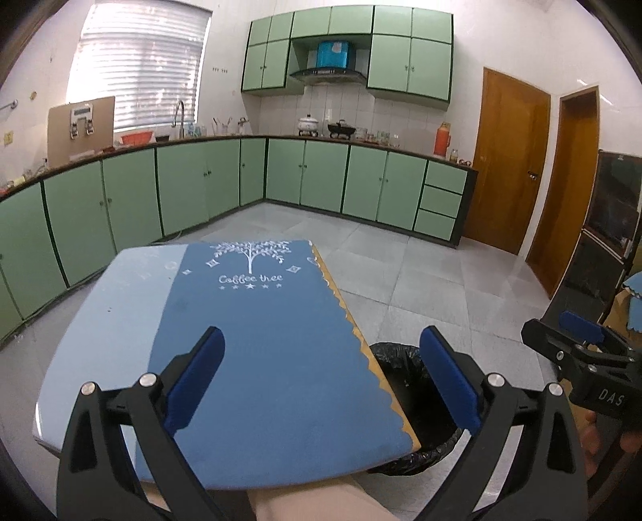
Distance (the spot at 460,128, the spot at 181,365) (m) ... 2.92
Distance (the spot at 334,155, the spot at 344,130) (m) ... 0.35
Distance (the spot at 518,254, the spot at 492,313) (m) ... 1.70
